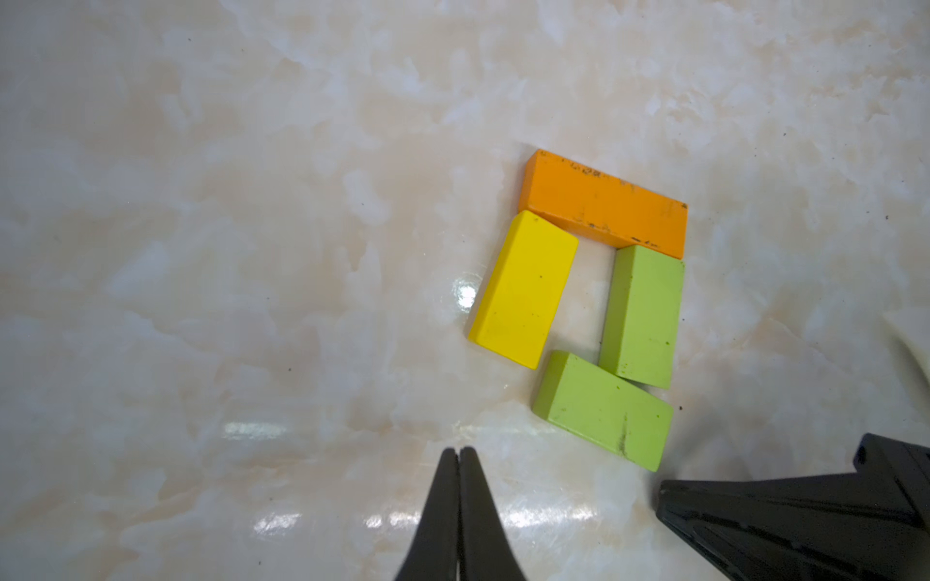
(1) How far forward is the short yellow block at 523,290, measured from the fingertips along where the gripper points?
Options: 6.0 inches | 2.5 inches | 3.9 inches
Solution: 2.5 inches
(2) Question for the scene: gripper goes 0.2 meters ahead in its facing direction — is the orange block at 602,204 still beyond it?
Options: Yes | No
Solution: No
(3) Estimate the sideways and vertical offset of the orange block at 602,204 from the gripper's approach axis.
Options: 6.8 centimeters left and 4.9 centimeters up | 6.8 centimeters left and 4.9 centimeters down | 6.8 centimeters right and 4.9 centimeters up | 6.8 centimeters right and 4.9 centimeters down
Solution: 6.8 centimeters right and 4.9 centimeters up
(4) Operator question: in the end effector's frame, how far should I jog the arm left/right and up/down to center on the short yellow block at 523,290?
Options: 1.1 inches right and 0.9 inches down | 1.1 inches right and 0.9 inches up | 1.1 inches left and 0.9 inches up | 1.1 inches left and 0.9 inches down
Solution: 1.1 inches right and 0.9 inches up
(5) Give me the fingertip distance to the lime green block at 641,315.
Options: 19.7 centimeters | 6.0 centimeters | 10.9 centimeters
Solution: 10.9 centimeters
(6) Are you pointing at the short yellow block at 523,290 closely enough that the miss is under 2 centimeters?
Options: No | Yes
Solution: No
